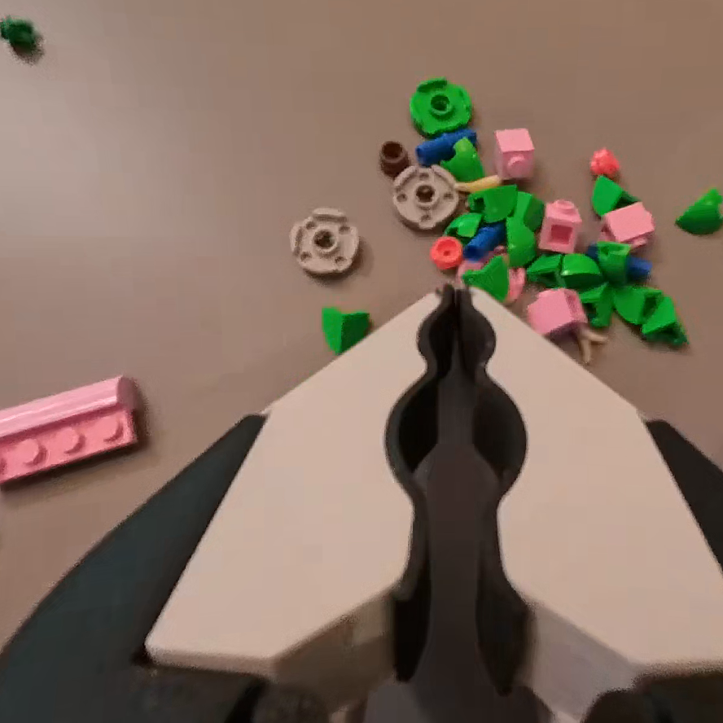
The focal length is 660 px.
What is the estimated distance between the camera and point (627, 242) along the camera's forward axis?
14.8cm

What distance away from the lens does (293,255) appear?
0.163 metres

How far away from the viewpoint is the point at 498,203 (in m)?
0.153

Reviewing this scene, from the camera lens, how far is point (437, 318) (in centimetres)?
12.0

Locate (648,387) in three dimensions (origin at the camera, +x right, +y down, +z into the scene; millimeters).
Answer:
(69, 6, 145)

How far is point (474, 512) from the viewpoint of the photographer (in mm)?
143

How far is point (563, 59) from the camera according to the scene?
16.9 cm

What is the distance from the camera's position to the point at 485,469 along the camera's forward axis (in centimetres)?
14.5

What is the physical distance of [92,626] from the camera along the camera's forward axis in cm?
7.2

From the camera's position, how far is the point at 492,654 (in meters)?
0.082
